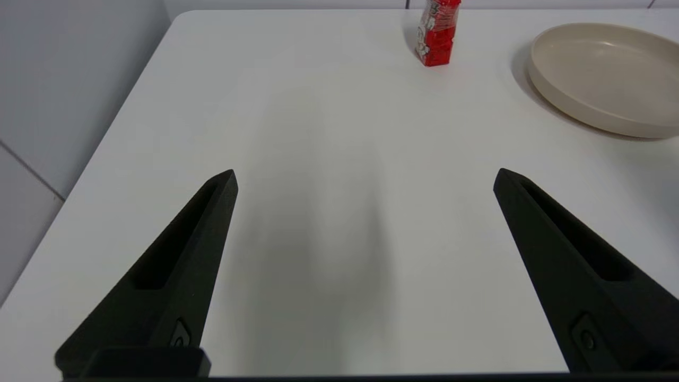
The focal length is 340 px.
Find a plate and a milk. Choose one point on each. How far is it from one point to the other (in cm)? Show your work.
Plate: pixel (605, 75), depth ≈ 44.6 cm
Milk: pixel (438, 33), depth ≈ 42.3 cm
Gap across the image ≈ 23.1 cm
Depth gap = 44.6 - 42.3 = 2.3 cm
Straight-line distance = √(gap across the image² + depth gap²) = √(23.1² + 2.3²) = 23.2 cm
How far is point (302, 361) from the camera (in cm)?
23.6
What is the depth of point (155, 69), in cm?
45.5
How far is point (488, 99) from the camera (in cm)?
41.6
